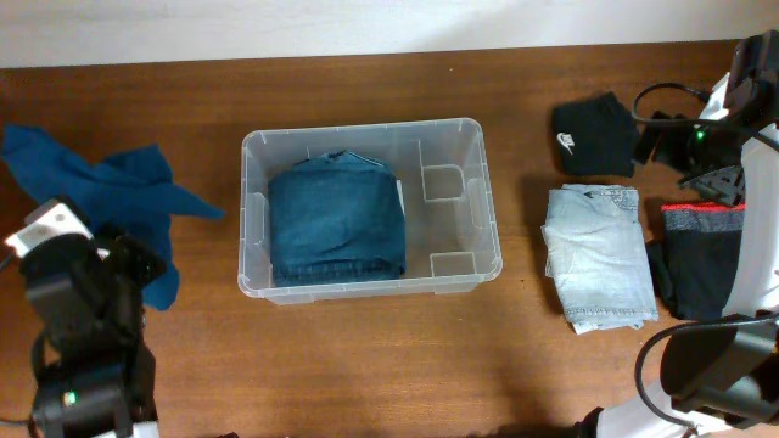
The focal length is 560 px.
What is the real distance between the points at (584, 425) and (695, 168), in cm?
34.6
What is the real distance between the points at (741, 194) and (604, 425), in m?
0.33
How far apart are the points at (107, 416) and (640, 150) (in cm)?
64.0
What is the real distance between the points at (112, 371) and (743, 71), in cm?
66.9
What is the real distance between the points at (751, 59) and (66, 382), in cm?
71.5
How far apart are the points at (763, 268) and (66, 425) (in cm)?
56.6
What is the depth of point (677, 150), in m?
0.67
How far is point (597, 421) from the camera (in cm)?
69.4
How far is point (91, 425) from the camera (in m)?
0.43
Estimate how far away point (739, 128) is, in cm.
53.3
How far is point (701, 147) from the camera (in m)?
0.62
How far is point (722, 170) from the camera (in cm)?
62.6
